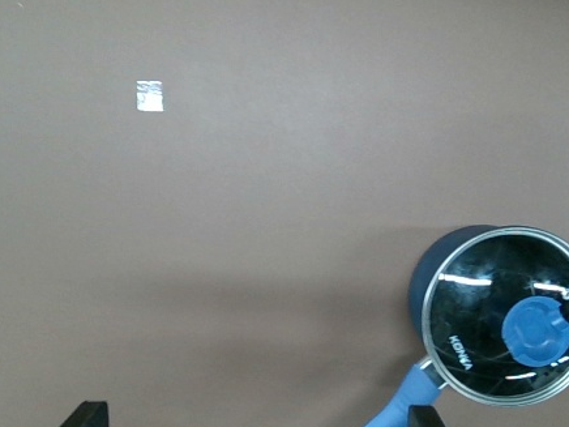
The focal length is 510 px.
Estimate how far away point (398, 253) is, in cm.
55.0
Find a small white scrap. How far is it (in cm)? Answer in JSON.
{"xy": [150, 92], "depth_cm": 52.7}
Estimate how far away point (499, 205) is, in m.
0.549
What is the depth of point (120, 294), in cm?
54.4
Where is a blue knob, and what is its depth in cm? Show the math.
Pixel: (537, 333)
Endpoints: (521, 302), (553, 362)
Size in the image = sqrt((553 - 521)^2 + (362 - 302)^2) = 68 px
Physical size: about 6.1 cm
Distance from the camera = focal length * physical size / size in the image = 510 * 6.1 / 68 = 45.8 cm
